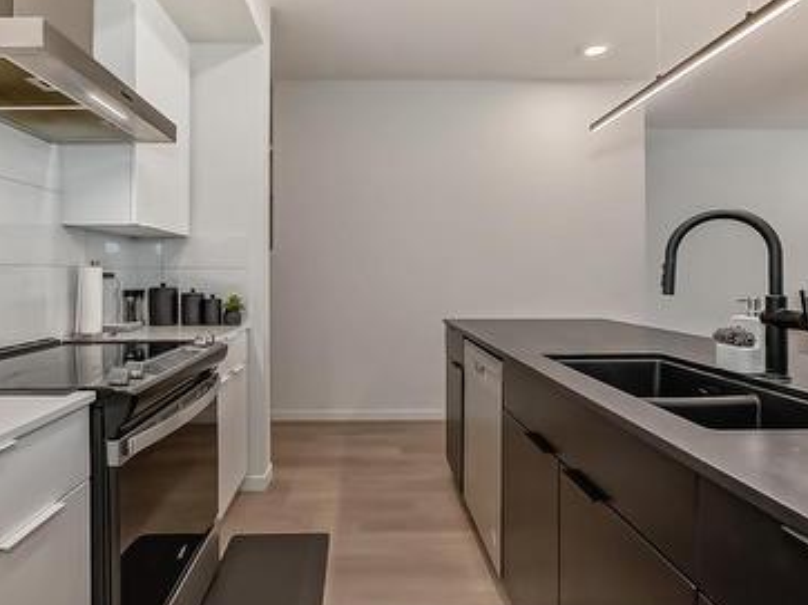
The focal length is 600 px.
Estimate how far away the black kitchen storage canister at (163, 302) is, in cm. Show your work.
Endpoints: (163, 283), (163, 326)
Actual span ~ 22.8 cm
Span in the image = 326 - 283 = 43 px
Distance from the camera = focal length * actual span / span in the image = 600 * 22.8 / 43 = 318.1 cm
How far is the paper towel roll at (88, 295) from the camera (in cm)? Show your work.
Endpoints: (89, 263), (88, 336)
Actual span ~ 31.3 cm
Span in the image = sqrt((89 - 88)**2 + (336 - 263)**2) = 73 px
Distance from the camera = focal length * actual span / span in the image = 600 * 31.3 / 73 = 257.3 cm
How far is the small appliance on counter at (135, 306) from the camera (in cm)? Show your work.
Endpoints: (140, 288), (141, 326)
Actual span ~ 19.5 cm
Span in the image = sqrt((141 - 140)**2 + (326 - 288)**2) = 38 px
Distance from the camera = focal length * actual span / span in the image = 600 * 19.5 / 38 = 307.9 cm
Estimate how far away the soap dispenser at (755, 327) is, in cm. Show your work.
Endpoints: (747, 296), (753, 371)
Actual span ~ 19.4 cm
Span in the image = sqrt((753 - 747)**2 + (371 - 296)**2) = 75 px
Distance from the camera = focal length * actual span / span in the image = 600 * 19.4 / 75 = 155.2 cm
